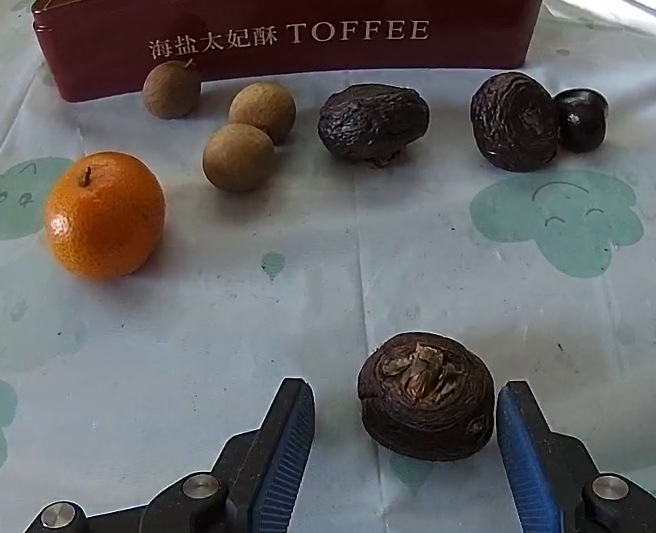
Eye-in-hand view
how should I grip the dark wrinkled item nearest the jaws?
Close gently on both sides, then lift slowly.
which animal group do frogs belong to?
amphibians
From where the camera stands, is the spot at pixel <378, 232> or the dark wrinkled fruit near <427, 394> closer?
dark wrinkled fruit near <427, 394>
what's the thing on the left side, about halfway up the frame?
It's an orange citrus fruit, like a mandarin, with a short stem nub on top.
Check whether the distance from the camera to the spot at pixel <463, 313> is below 20 cm.
yep
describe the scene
A gripper is over a pale cloth with green cloud prints, with a dark wrinkled round item near its jaws and a citrus fruit, small brown round fruits, more dark items and a dark red box behind.
